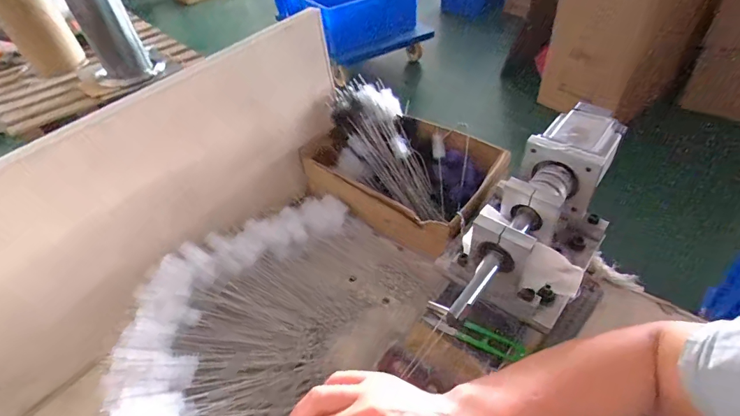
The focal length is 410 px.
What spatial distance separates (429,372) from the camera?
42.2 cm

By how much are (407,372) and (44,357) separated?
417 millimetres

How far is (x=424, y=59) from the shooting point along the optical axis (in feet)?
8.736

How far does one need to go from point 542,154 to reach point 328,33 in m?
2.453

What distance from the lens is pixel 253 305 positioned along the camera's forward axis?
51.5 cm

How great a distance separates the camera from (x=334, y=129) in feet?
2.196

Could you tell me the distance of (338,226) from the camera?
1.955 ft

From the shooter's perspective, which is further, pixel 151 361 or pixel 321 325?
pixel 321 325

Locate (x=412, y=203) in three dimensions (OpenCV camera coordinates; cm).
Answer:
(6.6, -0.6, 62.0)

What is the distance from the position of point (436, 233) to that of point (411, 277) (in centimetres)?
8.4

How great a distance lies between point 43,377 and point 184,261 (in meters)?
0.199

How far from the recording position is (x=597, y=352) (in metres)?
0.325

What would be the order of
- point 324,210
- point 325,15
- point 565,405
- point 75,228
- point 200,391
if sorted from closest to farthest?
point 565,405 < point 200,391 < point 75,228 < point 324,210 < point 325,15

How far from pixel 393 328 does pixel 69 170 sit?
1.360 feet

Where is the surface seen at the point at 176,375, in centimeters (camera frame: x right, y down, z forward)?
(-19.7, 17.1, 42.0)

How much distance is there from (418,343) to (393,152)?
0.311m

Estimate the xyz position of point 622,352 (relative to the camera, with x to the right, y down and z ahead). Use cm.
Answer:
(20.3, 11.5, 32.0)

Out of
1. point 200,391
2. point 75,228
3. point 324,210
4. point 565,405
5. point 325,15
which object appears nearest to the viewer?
point 565,405

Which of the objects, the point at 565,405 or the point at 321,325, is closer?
the point at 565,405

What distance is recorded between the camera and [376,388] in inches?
11.33

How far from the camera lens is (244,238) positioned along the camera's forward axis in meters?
0.574

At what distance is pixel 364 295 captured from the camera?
1.828ft
